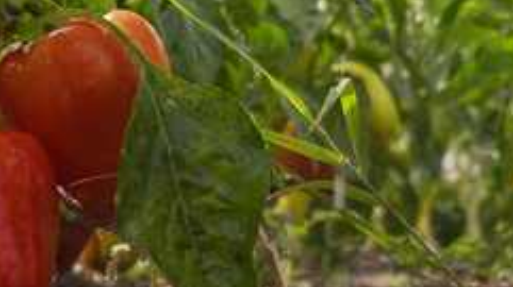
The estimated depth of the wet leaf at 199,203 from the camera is 105 centimetres.
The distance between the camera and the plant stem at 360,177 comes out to 115 centimetres.
